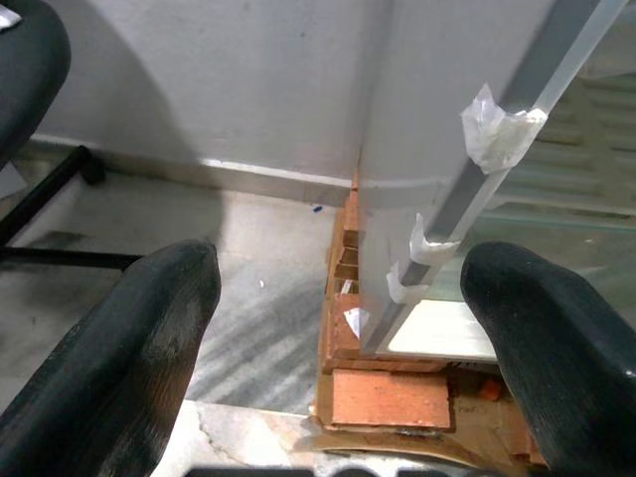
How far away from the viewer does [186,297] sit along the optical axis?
0.077 meters

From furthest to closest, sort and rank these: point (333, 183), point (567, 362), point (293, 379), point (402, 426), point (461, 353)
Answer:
1. point (333, 183)
2. point (293, 379)
3. point (402, 426)
4. point (461, 353)
5. point (567, 362)

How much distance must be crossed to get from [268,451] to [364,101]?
0.651 m

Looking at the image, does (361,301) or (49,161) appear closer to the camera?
(361,301)

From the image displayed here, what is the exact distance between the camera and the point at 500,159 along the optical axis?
0.230 m

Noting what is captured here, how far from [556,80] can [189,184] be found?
88.3 cm

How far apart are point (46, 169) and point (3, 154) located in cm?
56.1

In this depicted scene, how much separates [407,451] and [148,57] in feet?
2.702

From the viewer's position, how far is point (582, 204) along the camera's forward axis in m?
0.403

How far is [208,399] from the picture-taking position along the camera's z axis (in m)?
0.737

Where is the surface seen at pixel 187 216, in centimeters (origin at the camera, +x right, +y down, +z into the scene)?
(-30.1, -5.3, 92.6)

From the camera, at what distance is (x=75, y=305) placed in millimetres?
820

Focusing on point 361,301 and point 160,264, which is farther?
point 361,301

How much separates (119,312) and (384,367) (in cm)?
68.6

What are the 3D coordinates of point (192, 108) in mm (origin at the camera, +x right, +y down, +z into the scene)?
(-249, -260, 794)

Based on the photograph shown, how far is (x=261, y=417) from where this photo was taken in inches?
28.62

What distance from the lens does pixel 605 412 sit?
5.8cm

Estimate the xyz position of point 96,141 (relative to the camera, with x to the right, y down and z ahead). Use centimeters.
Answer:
(-49.4, -21.9, 89.3)

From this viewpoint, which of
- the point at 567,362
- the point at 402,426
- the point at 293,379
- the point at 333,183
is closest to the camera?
the point at 567,362

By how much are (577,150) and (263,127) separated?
0.561m

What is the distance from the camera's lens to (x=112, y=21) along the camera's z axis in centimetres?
67.2

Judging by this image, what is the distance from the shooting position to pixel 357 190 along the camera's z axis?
79.4 centimetres
